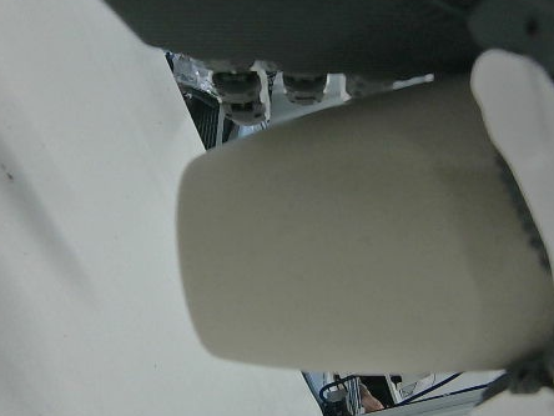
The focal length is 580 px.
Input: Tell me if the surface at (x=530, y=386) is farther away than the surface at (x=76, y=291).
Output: No.
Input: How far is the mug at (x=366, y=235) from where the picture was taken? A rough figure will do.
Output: Close to 11 cm.
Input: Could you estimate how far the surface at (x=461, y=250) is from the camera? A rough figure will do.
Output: It's roughly 10 cm from the lens.
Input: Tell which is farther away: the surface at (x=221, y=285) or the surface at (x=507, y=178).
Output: That's the surface at (x=221, y=285).
